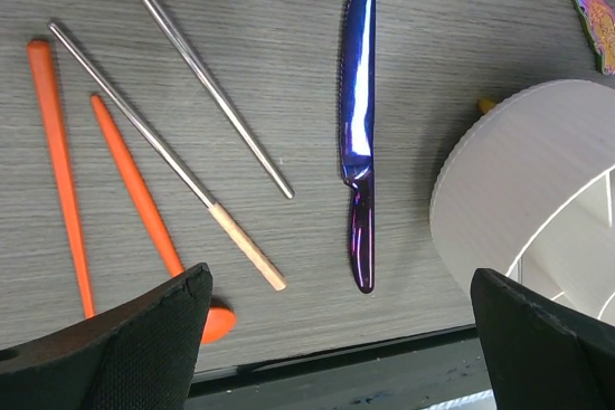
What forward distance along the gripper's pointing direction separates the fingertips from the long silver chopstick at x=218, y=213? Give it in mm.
72 millimetres along the approach axis.
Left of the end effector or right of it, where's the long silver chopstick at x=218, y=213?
I'm going with left.
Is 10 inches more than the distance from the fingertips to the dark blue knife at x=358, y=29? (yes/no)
yes
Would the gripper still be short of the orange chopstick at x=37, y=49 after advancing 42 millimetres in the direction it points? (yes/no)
yes
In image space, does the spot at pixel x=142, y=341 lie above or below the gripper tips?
The spot at pixel x=142, y=341 appears below the gripper tips in the image.
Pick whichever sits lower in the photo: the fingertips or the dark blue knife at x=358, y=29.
The fingertips are lower in the photo.
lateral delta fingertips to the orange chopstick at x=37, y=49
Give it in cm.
It comes to 11.5 centimetres to the left.
